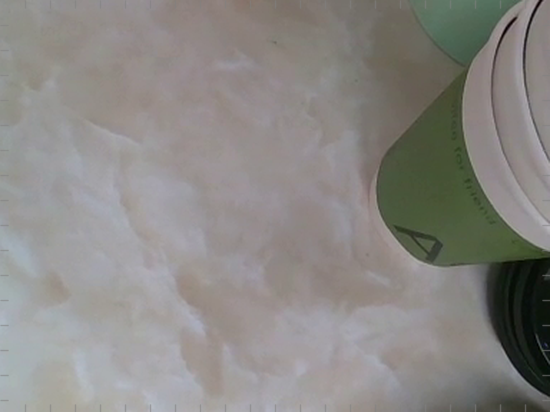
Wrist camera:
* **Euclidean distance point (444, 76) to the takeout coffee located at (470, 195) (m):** 0.137
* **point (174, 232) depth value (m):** 0.240
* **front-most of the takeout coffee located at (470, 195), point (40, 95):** takeout coffee located at (470, 195)
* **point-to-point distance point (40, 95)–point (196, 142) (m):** 0.064
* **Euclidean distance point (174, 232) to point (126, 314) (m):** 0.038
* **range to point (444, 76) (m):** 0.299
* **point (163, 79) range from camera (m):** 0.256
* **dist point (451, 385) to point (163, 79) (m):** 0.192
